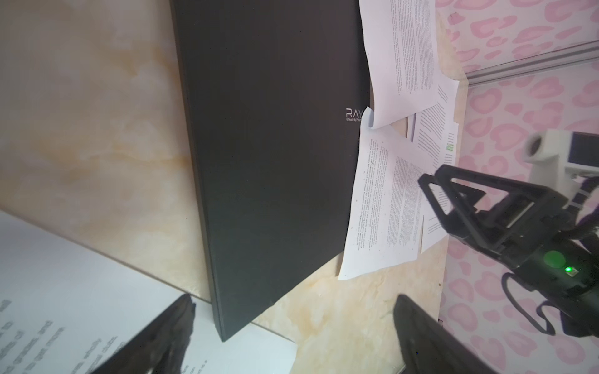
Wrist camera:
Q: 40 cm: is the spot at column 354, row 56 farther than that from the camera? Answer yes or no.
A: no
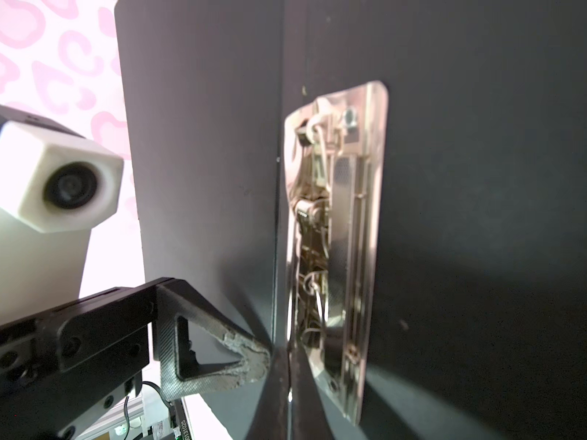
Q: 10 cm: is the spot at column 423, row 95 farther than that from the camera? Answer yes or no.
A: no
